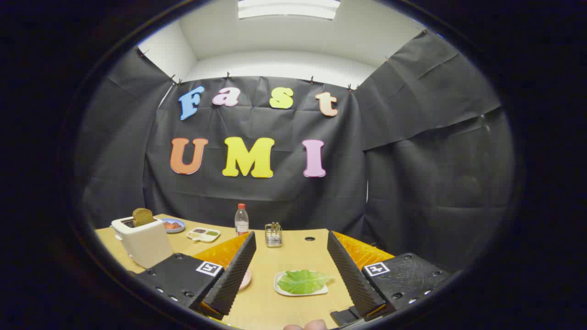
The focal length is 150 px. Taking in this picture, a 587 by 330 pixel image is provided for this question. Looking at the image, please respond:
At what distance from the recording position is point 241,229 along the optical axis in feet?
1.81

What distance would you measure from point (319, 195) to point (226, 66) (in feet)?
5.41

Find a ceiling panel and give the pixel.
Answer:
(288,9)

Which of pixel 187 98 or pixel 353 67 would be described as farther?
pixel 353 67

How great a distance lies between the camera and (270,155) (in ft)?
3.30

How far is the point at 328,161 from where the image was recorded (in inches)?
42.12

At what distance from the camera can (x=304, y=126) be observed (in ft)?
3.53

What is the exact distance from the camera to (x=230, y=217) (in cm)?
88.1

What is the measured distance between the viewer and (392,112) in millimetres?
748

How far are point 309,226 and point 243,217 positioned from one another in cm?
60.2

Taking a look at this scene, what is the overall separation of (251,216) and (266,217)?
0.10 m

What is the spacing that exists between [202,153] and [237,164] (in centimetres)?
29.2

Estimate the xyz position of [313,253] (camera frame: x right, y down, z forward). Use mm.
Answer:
(66, 417, 523)

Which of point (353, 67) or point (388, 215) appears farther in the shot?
point (353, 67)

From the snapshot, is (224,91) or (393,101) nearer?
(393,101)

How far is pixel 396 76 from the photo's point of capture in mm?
608

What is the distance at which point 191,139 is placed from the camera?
2.886 ft

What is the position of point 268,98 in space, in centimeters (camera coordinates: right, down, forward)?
(-24.0, -64.0, 105.2)
